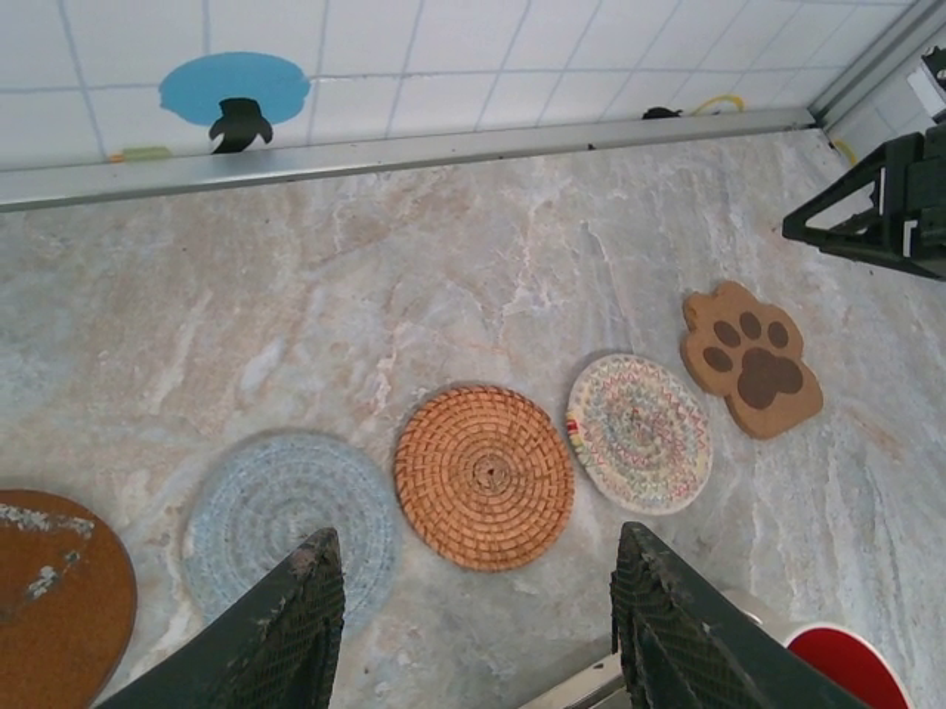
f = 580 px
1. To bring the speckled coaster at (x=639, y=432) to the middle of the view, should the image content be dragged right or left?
left
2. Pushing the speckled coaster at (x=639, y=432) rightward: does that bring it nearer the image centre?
no
